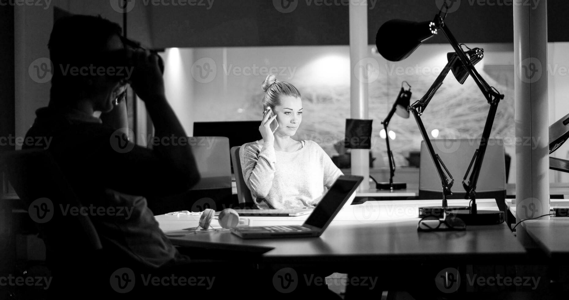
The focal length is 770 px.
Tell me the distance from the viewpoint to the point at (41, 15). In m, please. 1.90
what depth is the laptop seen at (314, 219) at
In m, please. 2.26
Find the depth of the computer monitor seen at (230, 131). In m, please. 4.31
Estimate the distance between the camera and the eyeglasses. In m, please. 2.24
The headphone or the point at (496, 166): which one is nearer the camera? headphone
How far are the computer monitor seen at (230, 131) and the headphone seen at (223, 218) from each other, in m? 1.99
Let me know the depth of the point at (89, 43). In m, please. 1.85
